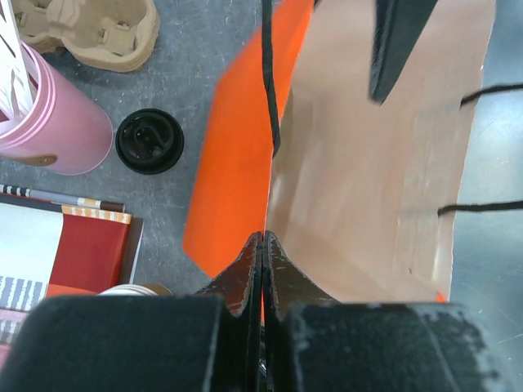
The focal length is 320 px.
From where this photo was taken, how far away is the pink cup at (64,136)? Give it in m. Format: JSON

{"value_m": 0.330}

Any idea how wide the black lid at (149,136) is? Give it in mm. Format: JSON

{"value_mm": 88}

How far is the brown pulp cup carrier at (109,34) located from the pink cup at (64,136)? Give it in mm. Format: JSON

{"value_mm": 182}

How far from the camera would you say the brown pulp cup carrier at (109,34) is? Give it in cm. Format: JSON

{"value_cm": 42.5}

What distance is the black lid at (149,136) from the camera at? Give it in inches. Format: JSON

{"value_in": 16.4}

